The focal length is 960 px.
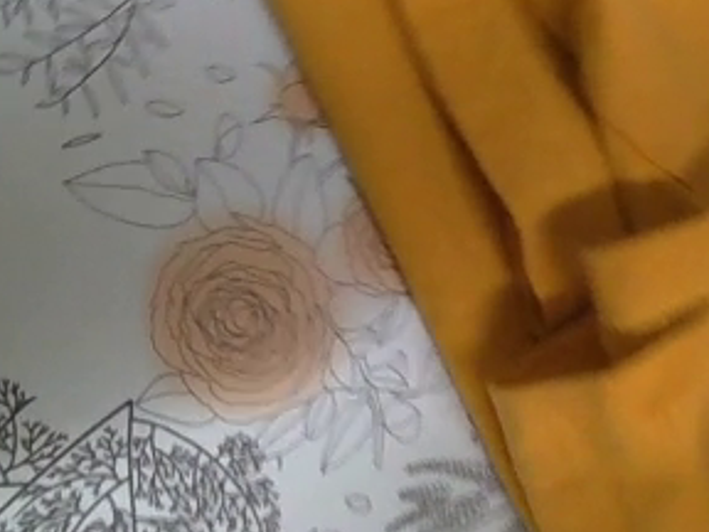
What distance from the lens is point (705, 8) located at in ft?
0.870

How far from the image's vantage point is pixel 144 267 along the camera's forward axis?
200 mm

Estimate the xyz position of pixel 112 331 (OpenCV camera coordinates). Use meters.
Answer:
(-0.047, 0.013, 0.194)

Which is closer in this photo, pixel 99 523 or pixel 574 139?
pixel 99 523

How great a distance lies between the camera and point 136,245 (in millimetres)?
200

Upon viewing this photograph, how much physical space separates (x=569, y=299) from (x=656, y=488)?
0.046 m

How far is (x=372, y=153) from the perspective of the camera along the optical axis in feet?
0.723

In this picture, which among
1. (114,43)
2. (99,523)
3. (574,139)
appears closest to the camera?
(99,523)

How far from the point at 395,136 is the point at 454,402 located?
6.3 cm

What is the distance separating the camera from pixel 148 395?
0.194 meters

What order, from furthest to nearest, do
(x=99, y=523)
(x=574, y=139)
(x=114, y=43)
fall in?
(x=574, y=139) > (x=114, y=43) > (x=99, y=523)

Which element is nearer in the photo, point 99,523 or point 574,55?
point 99,523

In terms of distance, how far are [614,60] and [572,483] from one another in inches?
3.94

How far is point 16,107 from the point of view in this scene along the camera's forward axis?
197 mm

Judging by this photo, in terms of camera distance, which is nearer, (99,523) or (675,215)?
(99,523)

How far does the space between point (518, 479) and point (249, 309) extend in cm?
7.0

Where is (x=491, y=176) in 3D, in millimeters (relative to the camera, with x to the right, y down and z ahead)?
(32, -21, 219)

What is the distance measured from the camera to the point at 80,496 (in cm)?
18.5

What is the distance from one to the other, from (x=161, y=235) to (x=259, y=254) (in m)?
0.021

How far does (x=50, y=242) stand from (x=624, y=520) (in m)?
0.131

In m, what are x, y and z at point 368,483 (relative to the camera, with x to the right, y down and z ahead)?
(0.003, 0.047, 0.208)

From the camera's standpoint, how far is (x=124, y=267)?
0.649 feet

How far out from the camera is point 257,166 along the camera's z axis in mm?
214
